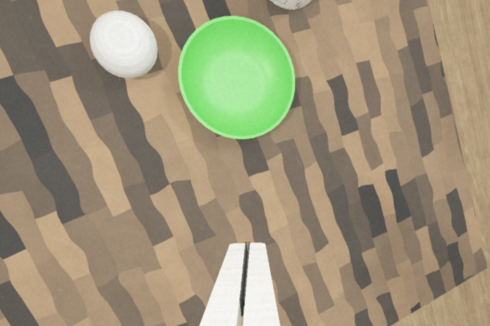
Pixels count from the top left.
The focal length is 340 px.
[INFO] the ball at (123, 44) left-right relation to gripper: Left
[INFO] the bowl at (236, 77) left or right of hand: Left
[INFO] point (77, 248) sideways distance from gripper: 197 millimetres to the left
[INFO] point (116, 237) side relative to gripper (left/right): Left
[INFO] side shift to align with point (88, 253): 187 millimetres to the left
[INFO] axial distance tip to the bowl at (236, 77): 299 millimetres
